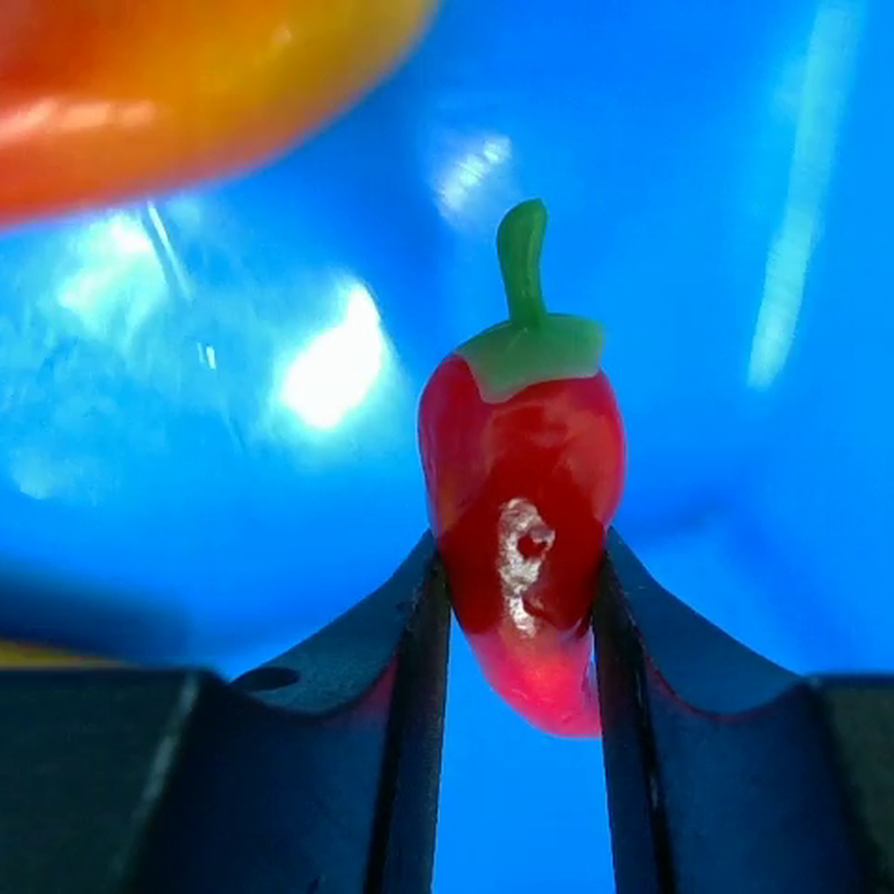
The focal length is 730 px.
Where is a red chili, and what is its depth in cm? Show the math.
Position in the image: (520, 423)
Endpoints: (428, 488), (625, 458)
Size in the image = sqrt((625 - 428)^2 + (488 - 458)^2) = 199 px
Real size: about 3.3 cm
Depth = focal length * real size / size in the image = 730 * 3.3 / 199 = 12.1 cm
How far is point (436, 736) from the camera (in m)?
0.113
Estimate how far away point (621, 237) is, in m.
0.186
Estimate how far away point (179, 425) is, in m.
0.183
